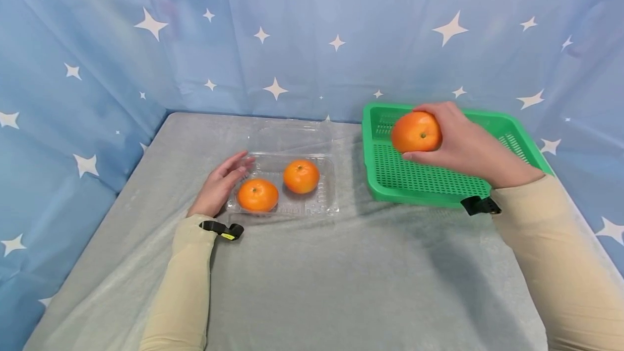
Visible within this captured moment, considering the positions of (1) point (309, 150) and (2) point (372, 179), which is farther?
(1) point (309, 150)

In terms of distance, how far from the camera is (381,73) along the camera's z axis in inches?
20.96

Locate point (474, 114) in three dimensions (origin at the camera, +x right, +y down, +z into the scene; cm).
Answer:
(38.4, -15.9, 56.3)

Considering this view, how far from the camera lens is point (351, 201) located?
0.507 m

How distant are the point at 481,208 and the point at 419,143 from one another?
0.416 feet

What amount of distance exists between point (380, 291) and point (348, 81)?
1.607 feet

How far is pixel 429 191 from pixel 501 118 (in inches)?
11.21

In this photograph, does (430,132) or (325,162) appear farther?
(325,162)

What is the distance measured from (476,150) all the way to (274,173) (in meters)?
0.379

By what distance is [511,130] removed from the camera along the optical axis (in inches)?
20.75

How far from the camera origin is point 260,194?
1.414 feet

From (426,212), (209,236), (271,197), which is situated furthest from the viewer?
(426,212)

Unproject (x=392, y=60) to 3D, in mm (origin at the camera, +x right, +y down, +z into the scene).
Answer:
(172, -273, 506)

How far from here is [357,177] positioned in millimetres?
550

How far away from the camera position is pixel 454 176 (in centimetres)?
46.7

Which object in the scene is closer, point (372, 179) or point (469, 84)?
point (372, 179)

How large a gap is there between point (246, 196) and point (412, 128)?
30.3 centimetres

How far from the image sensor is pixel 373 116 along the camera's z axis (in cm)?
55.1

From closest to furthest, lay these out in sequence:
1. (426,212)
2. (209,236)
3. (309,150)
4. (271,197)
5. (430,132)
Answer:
(430,132) < (209,236) < (271,197) < (426,212) < (309,150)

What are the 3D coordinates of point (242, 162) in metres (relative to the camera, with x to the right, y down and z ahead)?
(-0.148, -0.030, 0.494)

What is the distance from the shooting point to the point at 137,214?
460 mm

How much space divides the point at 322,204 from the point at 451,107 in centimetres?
29.6

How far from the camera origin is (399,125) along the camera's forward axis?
0.361 meters
